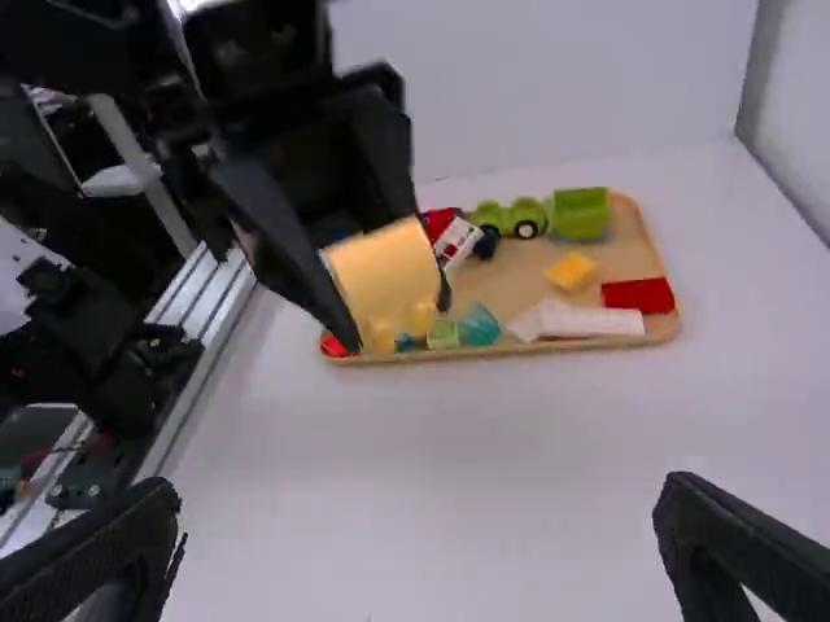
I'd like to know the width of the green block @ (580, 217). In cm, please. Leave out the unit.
7
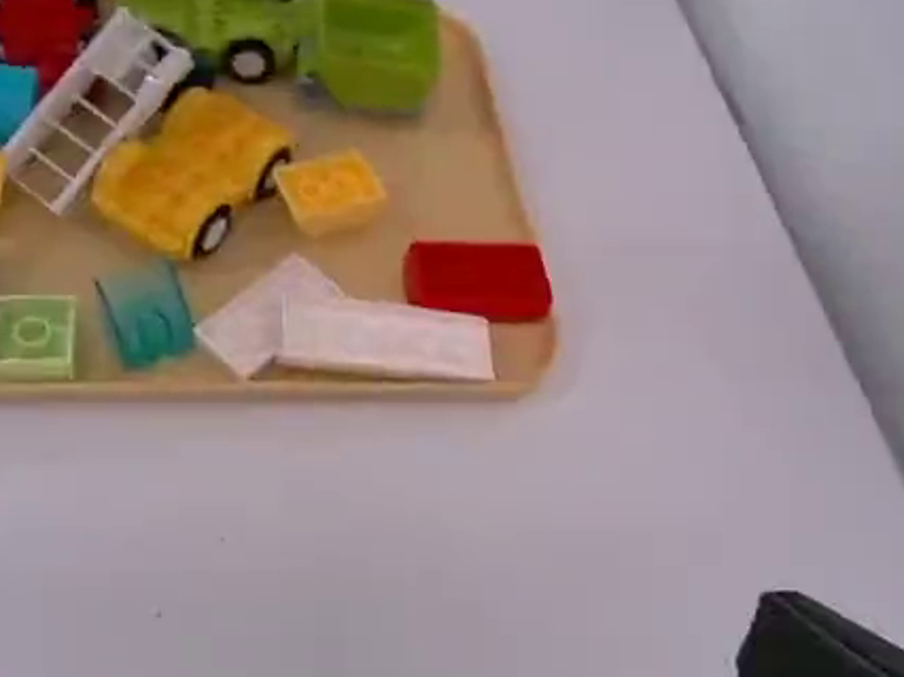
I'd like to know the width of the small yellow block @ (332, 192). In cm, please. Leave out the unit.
5
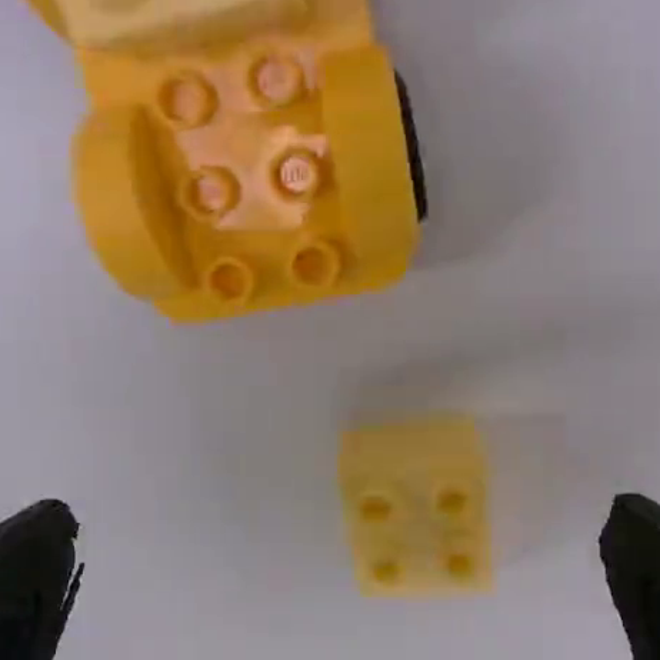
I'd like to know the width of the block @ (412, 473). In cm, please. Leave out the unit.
3
